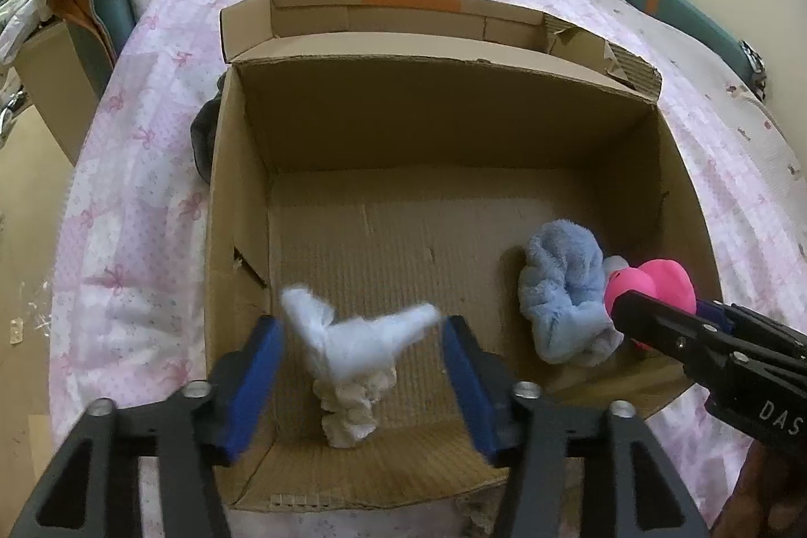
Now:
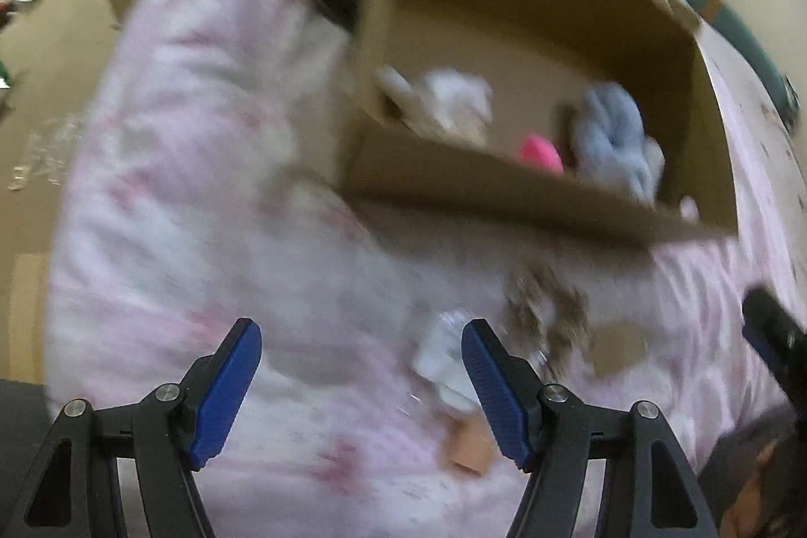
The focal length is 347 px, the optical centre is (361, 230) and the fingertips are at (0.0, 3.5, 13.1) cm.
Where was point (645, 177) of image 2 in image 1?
[611, 332]
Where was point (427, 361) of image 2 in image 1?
out of view
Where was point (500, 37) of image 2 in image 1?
[419, 192]
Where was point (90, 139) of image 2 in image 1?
[54, 372]
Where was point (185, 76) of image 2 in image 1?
[112, 326]
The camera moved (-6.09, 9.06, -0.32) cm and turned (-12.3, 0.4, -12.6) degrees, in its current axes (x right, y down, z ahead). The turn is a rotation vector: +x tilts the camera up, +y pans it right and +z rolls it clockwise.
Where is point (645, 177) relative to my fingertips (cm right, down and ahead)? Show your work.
In image 1: (611, 332)
Lens distortion: too large to triangulate
Depth by eye: about 17.4 cm
Right of the camera: about 19.2 cm
Down from the camera: about -3.6 cm
Offset = (right, down, depth) - fingertips = (19.2, -3.6, 17.4) - (0.0, 3.5, 13.1) = (19.2, -7.1, 4.3) cm
Between the fingers? no
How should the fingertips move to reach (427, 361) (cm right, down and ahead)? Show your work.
In image 1: out of view, so can't triangulate
Depth by eye: about 16.1 cm
Right of the camera: about 3.2 cm
Down from the camera: about 6.5 cm
Offset = (right, down, depth) - fingertips = (3.2, 6.5, 16.1) - (0.0, 3.5, 13.1) = (3.2, 3.0, 3.0) cm
Between the fingers? no
